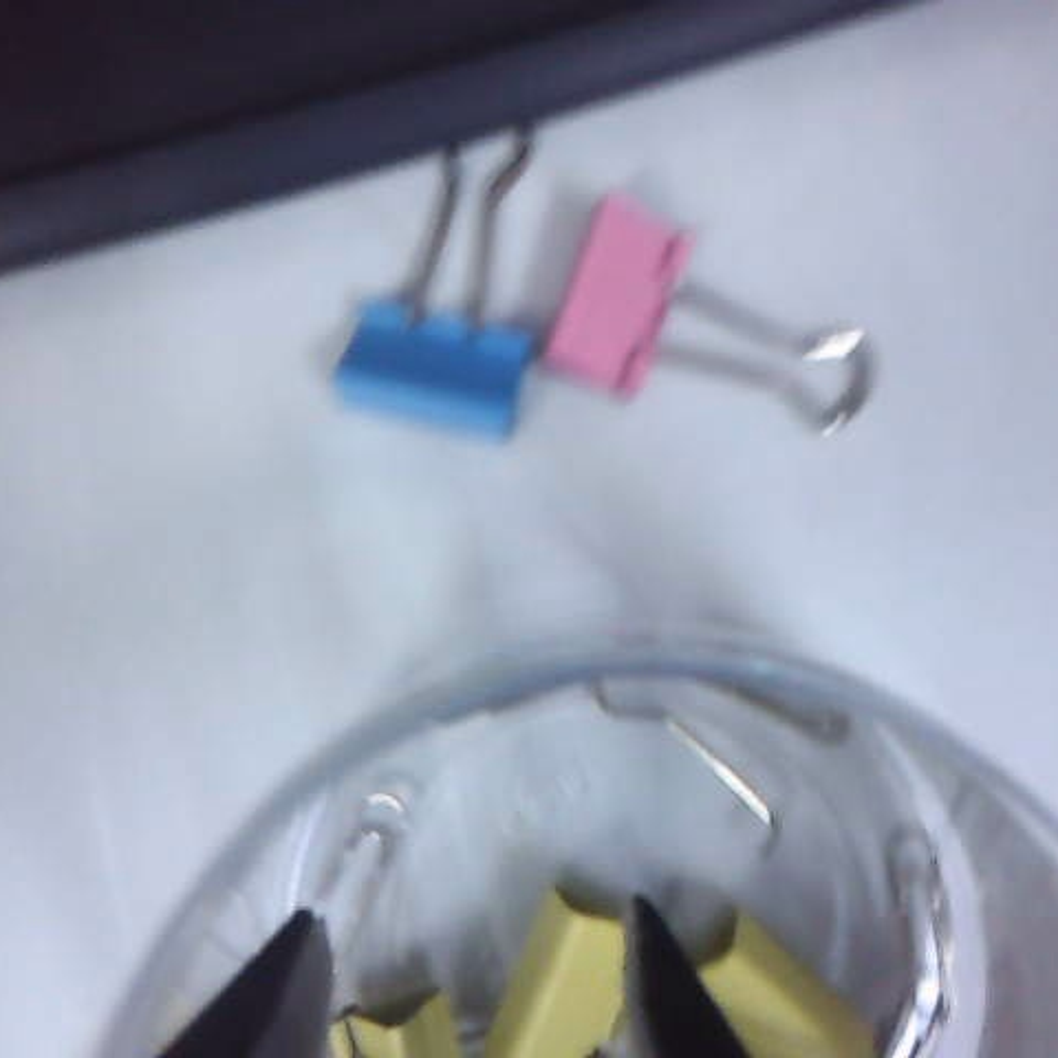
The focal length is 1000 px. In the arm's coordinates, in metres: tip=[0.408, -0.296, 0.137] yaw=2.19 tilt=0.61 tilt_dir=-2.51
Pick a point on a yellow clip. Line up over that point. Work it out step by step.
Yellow clip: at (569, 992)
Going straight down, the gripper lands at: (509, 830)
Gap right in the image ≈ 0.009 m
Gap up in the image ≈ -0.021 m
Image right, in the arm's axes = (cos(yaw), sin(yaw)) = (cos(2.19), sin(2.19)) = (-0.580, 0.814)
Image up, in the arm's axes = (-sin(yaw), cos(yaw)) = (-0.814, -0.580)
Move = gap right * image right + gap up * image up = 0.009 * (-0.580, 0.814) + (-0.021) * (-0.814, -0.580) = (0.012, 0.020) m
Target = tip + move = (0.408, -0.296) + (0.012, 0.020) = (0.420, -0.276) m
Length of the move = sqrt(0.012^2 + 0.020^2) = 0.023 m
Already lined up (within 0.02 m)? 0.023 >= 0.02, so no
